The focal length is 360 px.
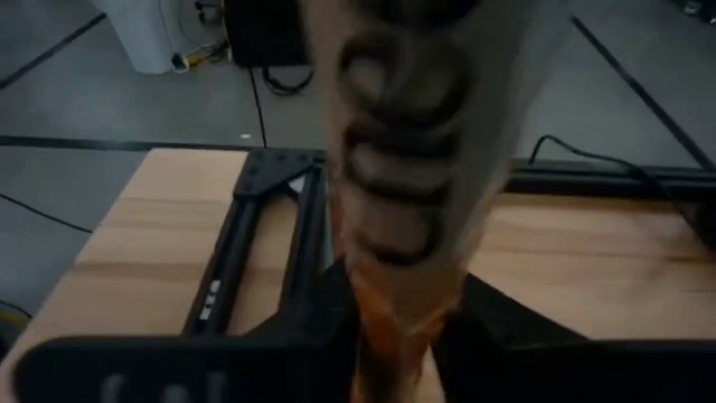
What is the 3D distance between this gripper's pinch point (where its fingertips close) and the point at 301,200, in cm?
18.9

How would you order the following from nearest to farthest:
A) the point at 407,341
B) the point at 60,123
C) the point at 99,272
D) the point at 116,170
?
the point at 407,341 → the point at 99,272 → the point at 116,170 → the point at 60,123

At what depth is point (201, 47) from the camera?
230.6 centimetres

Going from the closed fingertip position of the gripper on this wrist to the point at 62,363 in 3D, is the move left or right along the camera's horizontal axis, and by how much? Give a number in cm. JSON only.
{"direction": "left", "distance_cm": 3.8}

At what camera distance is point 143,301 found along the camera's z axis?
0.778 feet

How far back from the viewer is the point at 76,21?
2.516 meters

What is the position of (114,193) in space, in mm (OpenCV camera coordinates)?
(-1009, -49, 1474)

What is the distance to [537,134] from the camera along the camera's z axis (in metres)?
1.920

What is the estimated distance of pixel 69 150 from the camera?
5.376 ft

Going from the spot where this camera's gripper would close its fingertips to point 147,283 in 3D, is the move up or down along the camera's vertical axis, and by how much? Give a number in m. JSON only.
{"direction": "down", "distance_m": 0.035}

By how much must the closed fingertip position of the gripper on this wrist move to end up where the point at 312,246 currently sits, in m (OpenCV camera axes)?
(-0.044, 0.011, 0.150)

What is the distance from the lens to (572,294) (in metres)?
0.262

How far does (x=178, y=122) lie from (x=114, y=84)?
57.4 centimetres

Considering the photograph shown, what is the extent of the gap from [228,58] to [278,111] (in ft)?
2.257

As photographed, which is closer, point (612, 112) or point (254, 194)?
point (254, 194)

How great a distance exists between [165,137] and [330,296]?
6.332ft

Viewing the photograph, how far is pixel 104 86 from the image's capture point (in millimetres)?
1991

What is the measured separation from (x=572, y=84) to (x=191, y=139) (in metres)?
2.314

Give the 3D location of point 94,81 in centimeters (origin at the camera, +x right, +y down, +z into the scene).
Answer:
(-150.6, -70.1, 202.8)

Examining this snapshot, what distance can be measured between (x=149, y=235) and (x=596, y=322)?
0.331 metres

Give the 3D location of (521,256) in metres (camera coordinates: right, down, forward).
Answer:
(0.126, 0.041, 0.283)

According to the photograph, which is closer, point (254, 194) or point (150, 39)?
point (254, 194)

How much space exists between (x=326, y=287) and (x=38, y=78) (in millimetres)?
2749

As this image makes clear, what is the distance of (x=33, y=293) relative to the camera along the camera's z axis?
1.177 m

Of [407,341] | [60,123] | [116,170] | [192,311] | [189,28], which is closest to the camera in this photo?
[407,341]

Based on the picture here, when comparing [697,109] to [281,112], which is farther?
[697,109]

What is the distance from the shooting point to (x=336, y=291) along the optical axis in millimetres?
76
